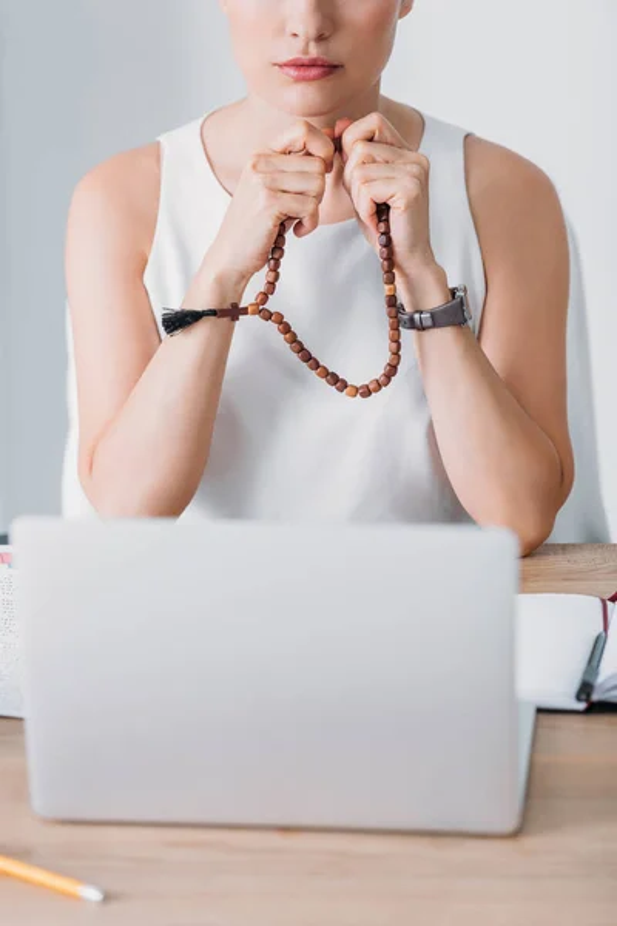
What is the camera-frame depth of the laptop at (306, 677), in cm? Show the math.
Edges: (22, 696), (534, 709)
Real span parallel to the image plane ≈ 37.9 cm
Span in the image = √((534 − 22)² + (709 − 696)²) = 512 px
Focal length ≈ 2130 px
Depth = focal length × real span ÷ span in the image = 2130 × 37.9 ÷ 512 = 157.7 cm
